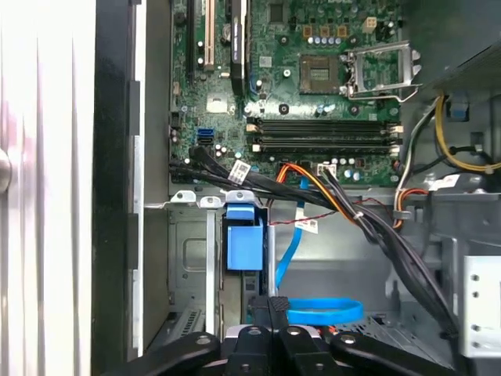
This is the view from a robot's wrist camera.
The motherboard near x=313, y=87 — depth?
33.5 cm
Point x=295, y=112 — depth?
33.6 cm
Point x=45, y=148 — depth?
35.2 cm
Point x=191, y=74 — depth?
33.0 cm
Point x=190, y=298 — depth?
34.4 cm
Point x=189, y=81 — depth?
33.3 cm
